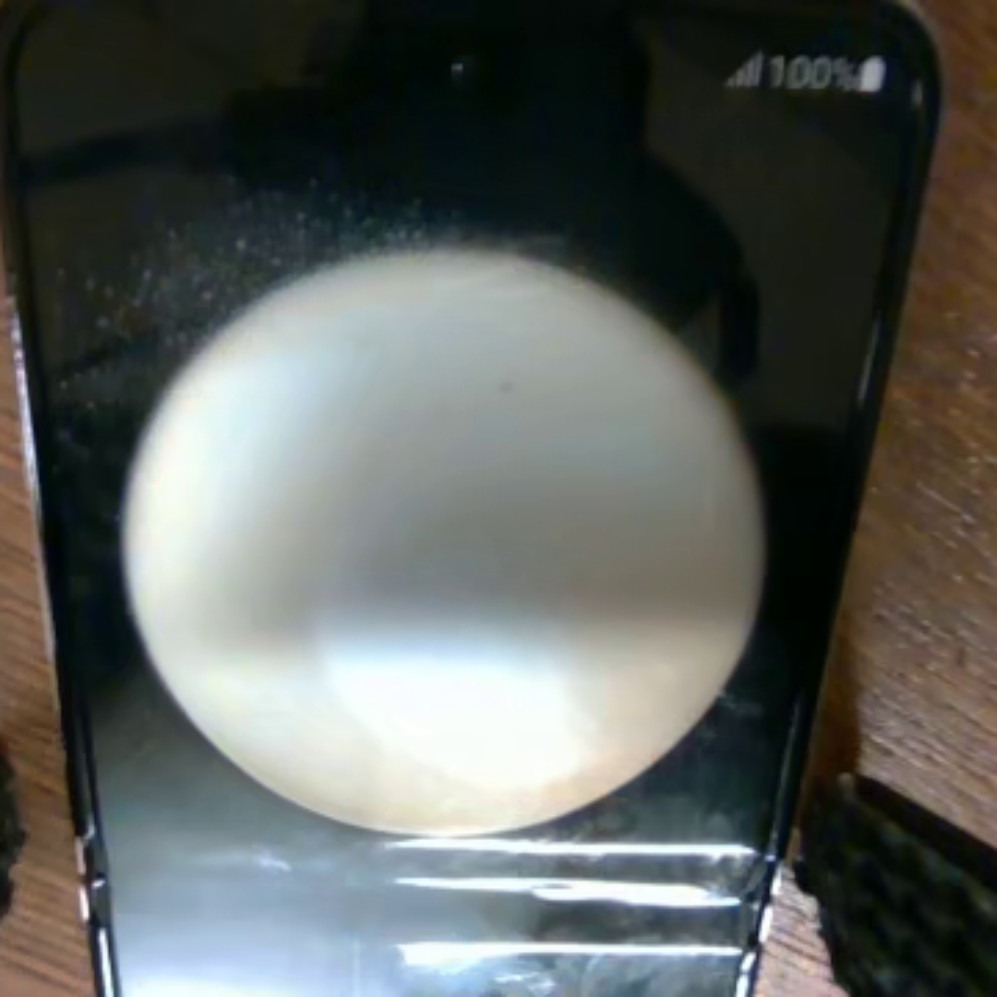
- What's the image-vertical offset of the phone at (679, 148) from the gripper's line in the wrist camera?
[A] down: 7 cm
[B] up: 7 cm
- B
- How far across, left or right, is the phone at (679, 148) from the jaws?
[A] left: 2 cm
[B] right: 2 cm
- B
